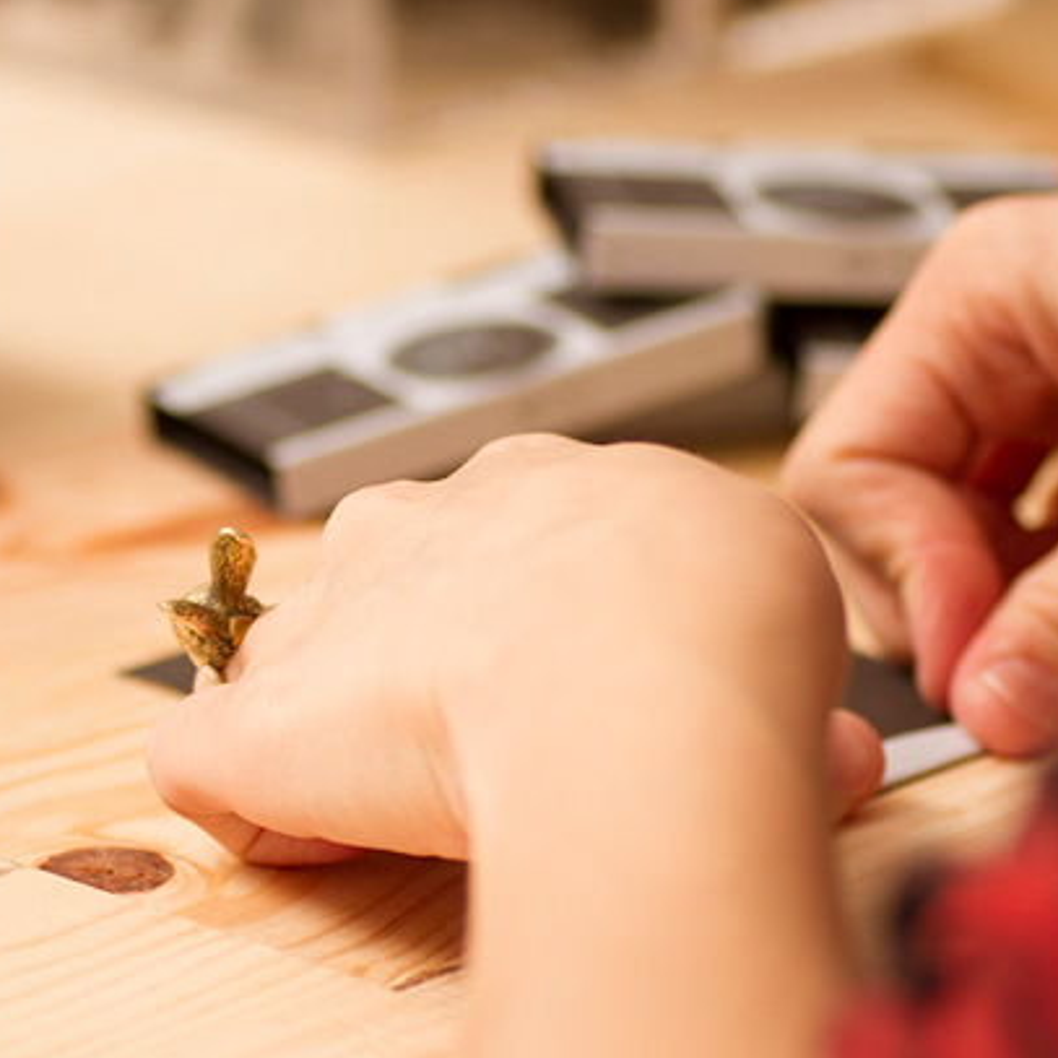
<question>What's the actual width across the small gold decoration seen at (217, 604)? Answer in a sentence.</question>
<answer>It measures about 1.6 centimetres.</answer>
